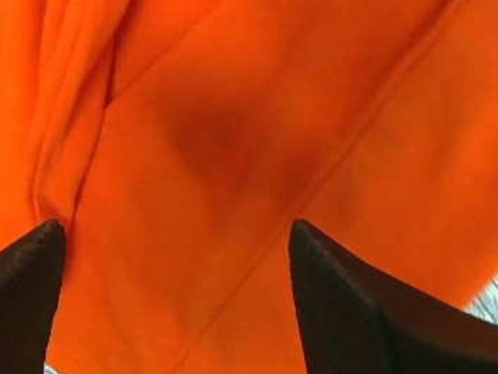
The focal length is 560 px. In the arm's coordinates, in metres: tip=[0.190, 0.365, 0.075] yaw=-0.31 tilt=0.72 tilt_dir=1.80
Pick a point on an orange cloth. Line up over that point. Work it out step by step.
Orange cloth: pixel (222, 26)
Going straight down, the gripper lands at: (233, 181)
Offset right in the image ≈ -0.004 m
Offset up in the image ≈ 0.052 m
Image right, in the arm's axes = (cos(yaw), sin(yaw)) = (cos(-0.31), sin(-0.31)) = (0.952, -0.305)
Image up, in the arm's axes = (-sin(yaw), cos(yaw)) = (0.305, 0.952)
Move = offset right · image right + offset up · image up = -0.004 · (0.952, -0.305) + 0.052 · (0.305, 0.952) = (0.012, 0.051) m
Target = tip + move = (0.190, 0.365) + (0.012, 0.051) = (0.202, 0.416) m
Distance to move = √(0.012² + 0.051²) = 0.052 m
Lined up before moving (within 0.02 m)? 0.052 ≥ 0.02, so no
